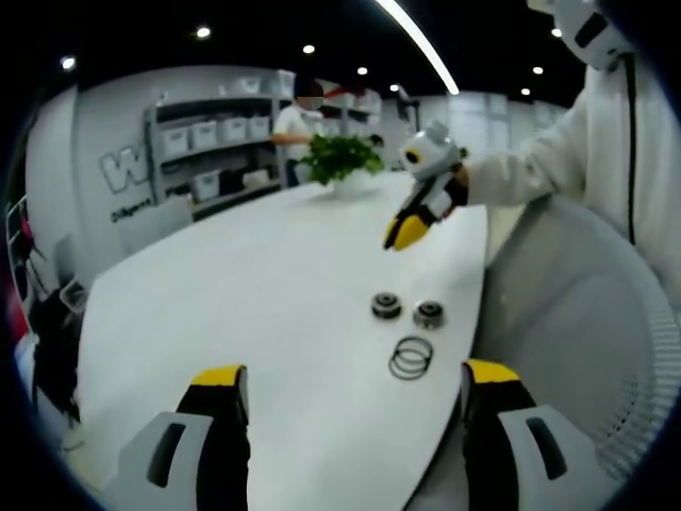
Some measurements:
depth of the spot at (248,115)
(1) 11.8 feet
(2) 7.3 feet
2
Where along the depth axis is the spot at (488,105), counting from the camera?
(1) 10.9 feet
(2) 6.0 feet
1
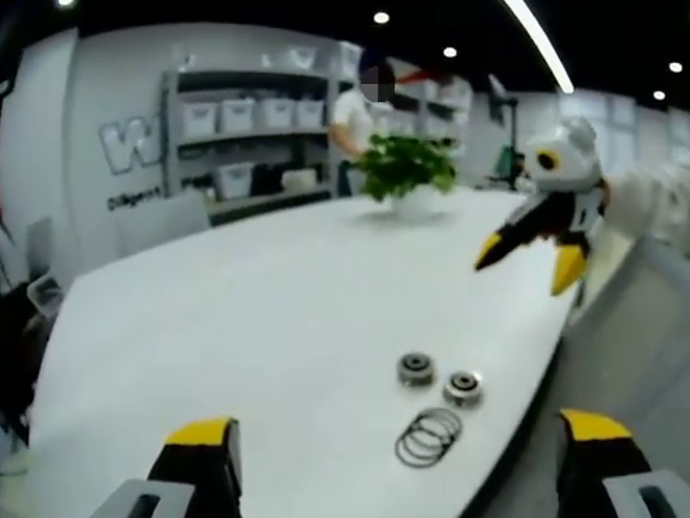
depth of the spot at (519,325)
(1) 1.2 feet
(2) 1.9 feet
1
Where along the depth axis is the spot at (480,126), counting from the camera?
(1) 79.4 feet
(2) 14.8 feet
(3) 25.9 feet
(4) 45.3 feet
2
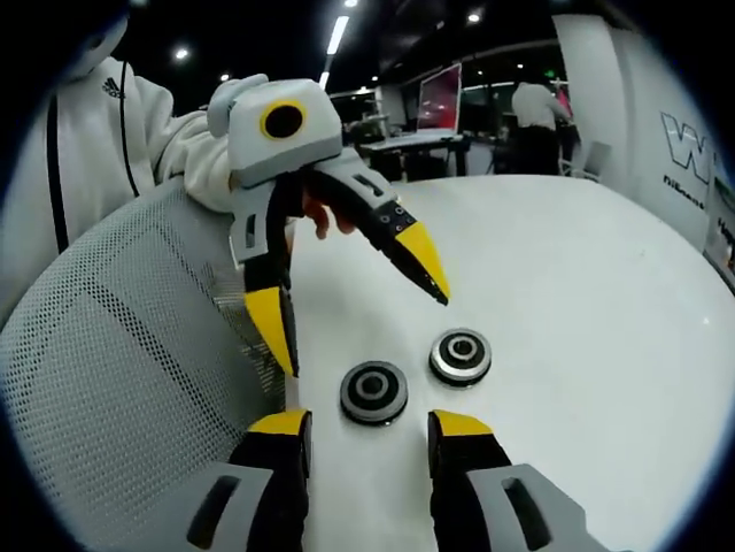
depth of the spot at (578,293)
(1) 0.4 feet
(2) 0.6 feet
2
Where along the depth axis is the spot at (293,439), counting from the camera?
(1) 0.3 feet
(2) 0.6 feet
1
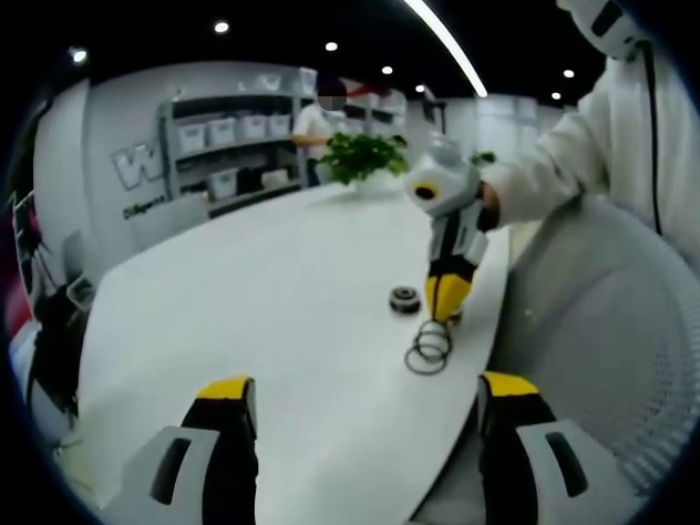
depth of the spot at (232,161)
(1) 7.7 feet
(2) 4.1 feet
1
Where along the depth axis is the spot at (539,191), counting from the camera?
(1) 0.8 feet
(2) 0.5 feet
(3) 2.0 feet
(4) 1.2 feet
1
